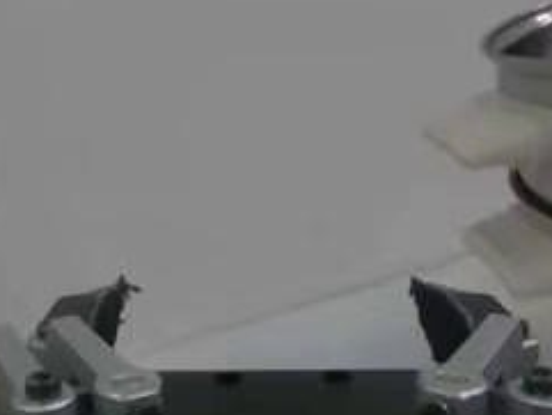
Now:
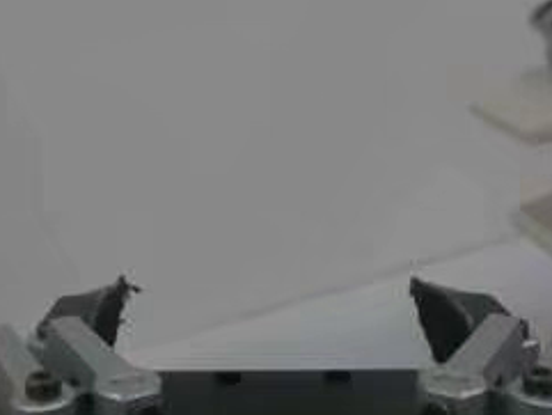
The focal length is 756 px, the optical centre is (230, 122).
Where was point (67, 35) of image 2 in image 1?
[46, 53]
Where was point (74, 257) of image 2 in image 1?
[54, 270]
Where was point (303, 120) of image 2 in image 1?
[278, 135]
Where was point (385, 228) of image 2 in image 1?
[360, 240]
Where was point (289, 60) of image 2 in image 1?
[264, 77]
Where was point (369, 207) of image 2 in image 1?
[344, 220]
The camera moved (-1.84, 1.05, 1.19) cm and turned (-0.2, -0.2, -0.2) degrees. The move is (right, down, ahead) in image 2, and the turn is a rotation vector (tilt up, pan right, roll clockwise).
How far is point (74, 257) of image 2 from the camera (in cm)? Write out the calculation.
Match in image 1: (54, 270)
Lens distortion: small
With the camera's turn undone = (54, 270) rotated by (0.2, 0.2, 0.2) degrees = (56, 267)
Shift in x = 56 - 74 = -18 px
Pixels from centre = 56 - 230 = -174 px
Depth = (focal length * move right - pixels from centre * move ahead) / shift = (756 * (-1.84) - (-174) * 1.19) / (-18) = (-1391.04 - (-207.06)) / (-18) = -1183.98 / (-18) = 65.8 cm
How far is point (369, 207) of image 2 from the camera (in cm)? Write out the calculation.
Match in image 1: (344, 220)
Lens distortion: small
With the camera's turn undone = (344, 220) rotated by (0.2, 0.2, 0.2) degrees = (346, 218)
Shift in x = 346 - 369 = -23 px
Pixels from centre = 346 - 230 = 116 px
Depth = (focal length * move right - pixels from centre * move ahead) / shift = (756 * (-1.84) - 116 * 1.19) / (-23) = (-1391.04 - 138.04) / (-23) = -1529.08 / (-23) = 66.5 cm
